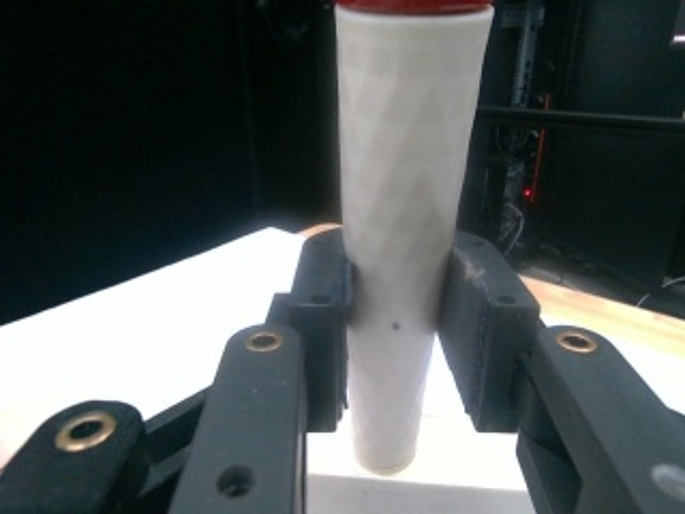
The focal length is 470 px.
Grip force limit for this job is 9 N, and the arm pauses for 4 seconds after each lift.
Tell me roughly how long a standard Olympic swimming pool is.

A standard Olympic swimming pool is 50 metres long.

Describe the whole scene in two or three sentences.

A dark gripper holds a tapered white object with a faceted surface and a red part at its top. Below and behind it is a brightly lit white surface with some light wood showing. The background is mostly dark, with some equipment, cables and a small red light on the right.

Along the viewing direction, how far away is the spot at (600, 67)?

162.2 cm

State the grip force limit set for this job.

The grip force limit is 9 N.

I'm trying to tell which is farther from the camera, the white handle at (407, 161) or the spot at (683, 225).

the spot at (683, 225)

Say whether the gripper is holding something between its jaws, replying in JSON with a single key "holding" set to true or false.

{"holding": true}

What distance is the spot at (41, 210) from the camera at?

90.3 cm

